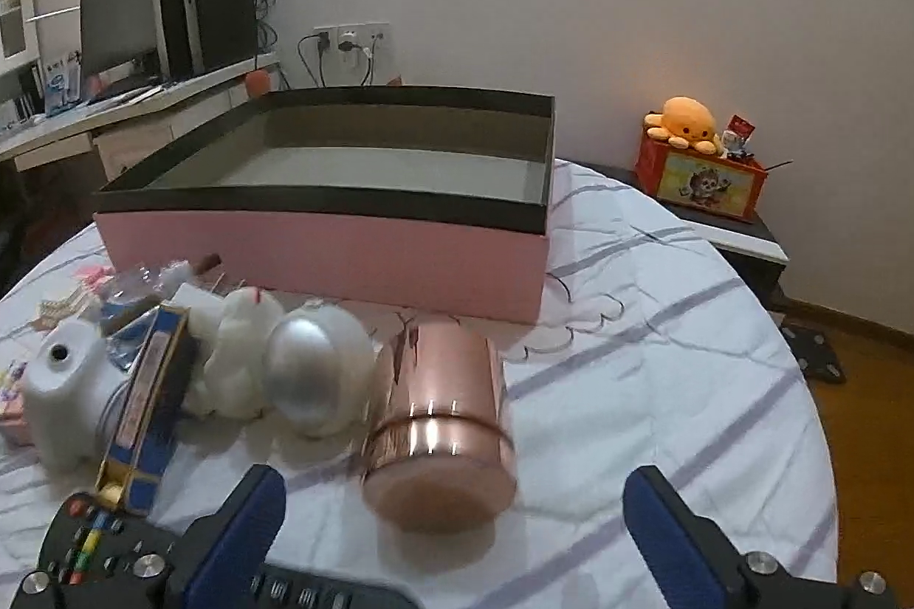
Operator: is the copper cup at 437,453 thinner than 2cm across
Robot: nope
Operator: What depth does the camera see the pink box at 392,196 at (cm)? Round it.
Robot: The camera is 18cm from the pink box at 392,196.
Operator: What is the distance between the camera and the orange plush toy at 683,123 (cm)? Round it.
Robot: It's roughly 90cm from the lens.
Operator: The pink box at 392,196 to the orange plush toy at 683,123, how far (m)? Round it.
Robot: It comes to 1.04m.
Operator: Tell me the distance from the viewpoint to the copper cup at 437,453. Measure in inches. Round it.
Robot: Its depth is about 4in.
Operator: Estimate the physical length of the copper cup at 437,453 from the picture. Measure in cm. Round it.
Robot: I'd put the copper cup at 437,453 at 7cm.
